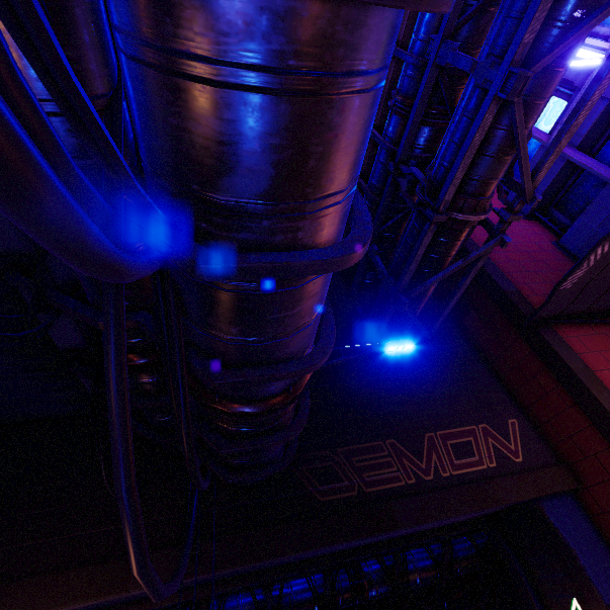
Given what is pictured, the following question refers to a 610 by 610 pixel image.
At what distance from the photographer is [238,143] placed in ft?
5.76

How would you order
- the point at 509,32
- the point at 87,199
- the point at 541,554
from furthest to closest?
the point at 541,554 → the point at 509,32 → the point at 87,199

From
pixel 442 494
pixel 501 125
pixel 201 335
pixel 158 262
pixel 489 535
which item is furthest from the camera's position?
pixel 489 535

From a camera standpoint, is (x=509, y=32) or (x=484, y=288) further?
(x=484, y=288)

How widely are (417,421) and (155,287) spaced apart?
765 centimetres

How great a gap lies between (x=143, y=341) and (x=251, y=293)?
7.42ft

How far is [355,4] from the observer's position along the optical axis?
57.4 inches

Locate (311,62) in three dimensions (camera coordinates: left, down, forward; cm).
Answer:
(-3, -118, 154)

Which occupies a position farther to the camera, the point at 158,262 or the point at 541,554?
the point at 541,554

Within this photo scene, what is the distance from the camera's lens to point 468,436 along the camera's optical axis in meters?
8.42

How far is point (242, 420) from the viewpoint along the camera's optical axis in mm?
4165

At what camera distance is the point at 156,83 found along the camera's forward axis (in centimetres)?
165

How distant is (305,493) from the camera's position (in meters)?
6.94

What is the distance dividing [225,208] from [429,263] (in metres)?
7.32

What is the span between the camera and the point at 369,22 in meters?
1.57

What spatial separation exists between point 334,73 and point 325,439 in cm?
764

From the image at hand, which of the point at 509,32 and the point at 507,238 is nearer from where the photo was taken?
the point at 509,32

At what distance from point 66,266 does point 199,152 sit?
3.43m

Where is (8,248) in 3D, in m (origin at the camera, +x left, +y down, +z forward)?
(3.49, -0.67, 3.71)

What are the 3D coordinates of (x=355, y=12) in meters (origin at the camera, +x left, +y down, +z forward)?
(-0.23, -1.36, 1.48)

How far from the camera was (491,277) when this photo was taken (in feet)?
31.9

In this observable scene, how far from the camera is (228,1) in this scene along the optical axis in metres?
1.33

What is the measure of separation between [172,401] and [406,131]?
306 inches
